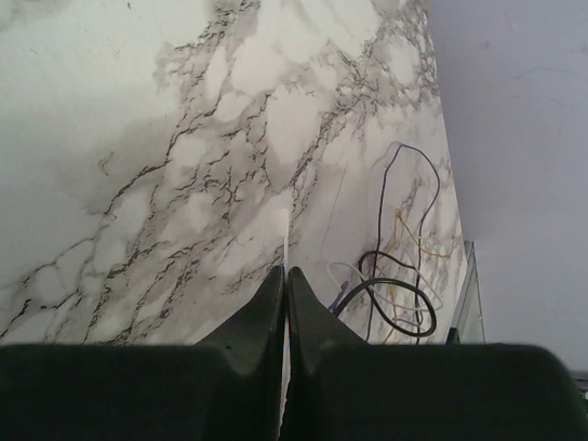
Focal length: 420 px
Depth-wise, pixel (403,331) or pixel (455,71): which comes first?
pixel (403,331)
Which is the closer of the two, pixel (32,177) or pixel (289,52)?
pixel (32,177)
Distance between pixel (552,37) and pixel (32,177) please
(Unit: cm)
64.5 cm
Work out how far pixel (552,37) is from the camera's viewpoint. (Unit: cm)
55.7 cm
